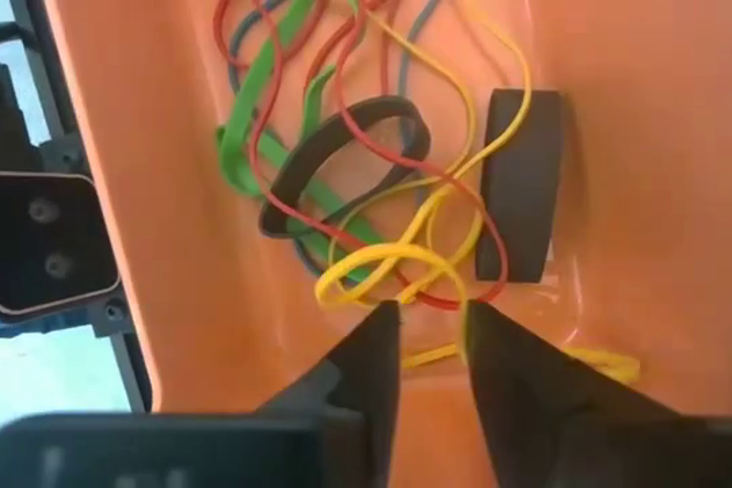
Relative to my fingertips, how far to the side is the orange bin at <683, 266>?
right by 52 millimetres
